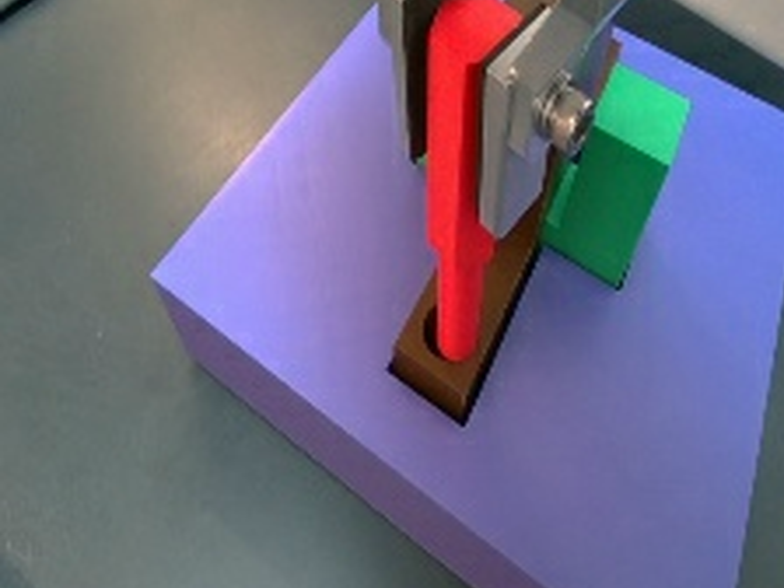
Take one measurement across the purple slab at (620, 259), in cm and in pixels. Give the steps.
Actual span ≈ 24.1 cm
Edge pixels: (403, 530), (749, 99)
Span in pixels = √((749 - 403)² + (530 - 99)²) = 553 px
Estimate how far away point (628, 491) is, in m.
0.192
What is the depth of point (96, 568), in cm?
21.8
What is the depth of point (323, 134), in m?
0.257
